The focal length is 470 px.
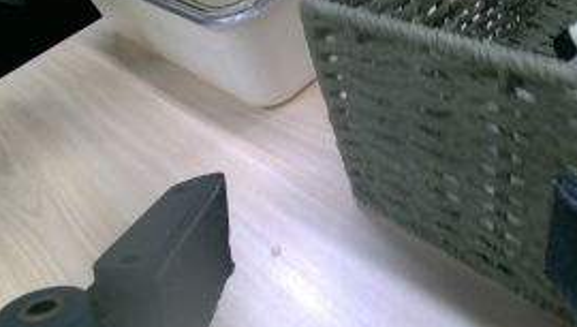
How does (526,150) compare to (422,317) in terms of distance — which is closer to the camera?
(526,150)

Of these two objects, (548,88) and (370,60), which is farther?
(370,60)

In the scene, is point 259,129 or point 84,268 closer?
point 84,268

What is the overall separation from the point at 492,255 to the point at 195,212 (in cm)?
14.7

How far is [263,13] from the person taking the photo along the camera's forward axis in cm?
28.2

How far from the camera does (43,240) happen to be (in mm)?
313

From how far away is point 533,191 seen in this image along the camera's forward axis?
0.146 metres

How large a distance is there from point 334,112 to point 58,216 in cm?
21.4

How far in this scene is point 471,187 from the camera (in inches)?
6.66

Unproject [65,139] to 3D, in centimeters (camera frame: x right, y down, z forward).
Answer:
(-17.4, -1.8, 38.9)

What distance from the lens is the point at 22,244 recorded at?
12.45 inches

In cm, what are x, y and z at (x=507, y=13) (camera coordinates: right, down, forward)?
(14.1, -9.6, 28.4)

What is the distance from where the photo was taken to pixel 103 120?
15.42 inches

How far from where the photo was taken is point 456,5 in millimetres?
240

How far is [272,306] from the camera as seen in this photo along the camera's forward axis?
0.227 metres

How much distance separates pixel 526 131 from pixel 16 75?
1.672 feet

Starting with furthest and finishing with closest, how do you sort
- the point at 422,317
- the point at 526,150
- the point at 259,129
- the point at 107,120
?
the point at 107,120 → the point at 259,129 → the point at 422,317 → the point at 526,150

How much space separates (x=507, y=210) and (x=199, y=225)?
4.88 inches

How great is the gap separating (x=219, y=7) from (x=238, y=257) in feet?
0.481

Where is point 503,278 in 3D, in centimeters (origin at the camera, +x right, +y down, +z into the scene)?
(9.3, 5.0, 19.0)

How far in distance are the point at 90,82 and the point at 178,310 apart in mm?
414

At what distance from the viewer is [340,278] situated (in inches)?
8.86

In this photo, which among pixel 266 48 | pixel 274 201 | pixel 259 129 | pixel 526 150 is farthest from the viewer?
pixel 259 129
